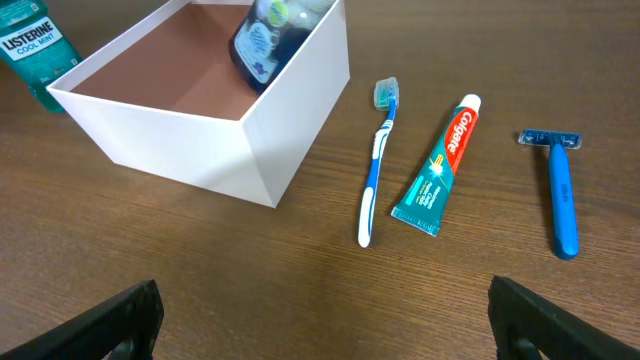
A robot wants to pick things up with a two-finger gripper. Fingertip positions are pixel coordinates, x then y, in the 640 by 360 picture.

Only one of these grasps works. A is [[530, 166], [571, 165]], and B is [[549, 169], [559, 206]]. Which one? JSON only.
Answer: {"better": "A", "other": "too_narrow"}

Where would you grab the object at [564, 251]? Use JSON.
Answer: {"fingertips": [[528, 186], [581, 188]]}

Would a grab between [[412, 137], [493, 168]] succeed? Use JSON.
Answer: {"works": true}

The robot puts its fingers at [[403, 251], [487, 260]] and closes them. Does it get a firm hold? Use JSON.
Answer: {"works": false, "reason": "misses"}

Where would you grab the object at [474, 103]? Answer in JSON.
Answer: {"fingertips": [[420, 151], [473, 170]]}

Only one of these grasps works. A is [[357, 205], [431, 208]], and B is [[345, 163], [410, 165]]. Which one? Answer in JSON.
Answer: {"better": "B", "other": "off_balance"}

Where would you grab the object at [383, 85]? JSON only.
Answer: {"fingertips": [[361, 153], [397, 154]]}

